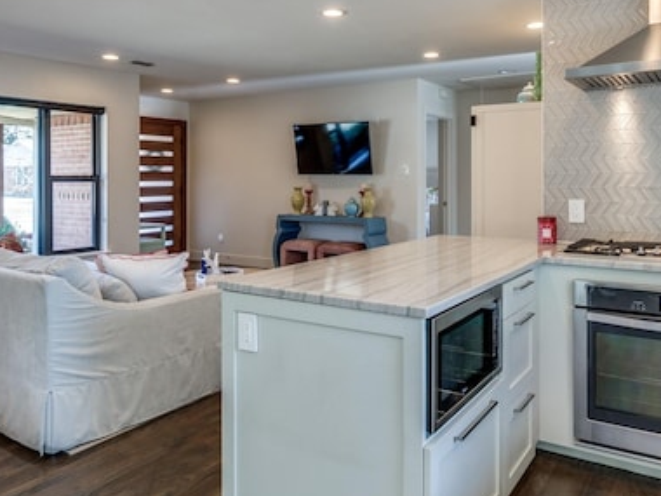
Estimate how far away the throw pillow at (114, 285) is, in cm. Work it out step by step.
Edge pixels: (98, 283), (137, 299)
True size ≈ 23.2 cm
Size in pixels = √((137 − 98)² + (299 − 283)²) = 42 px
Focal length ≈ 560 px
Depth = focal length × true size ÷ size in pixels = 560 × 23.2 ÷ 42 = 309.3 cm
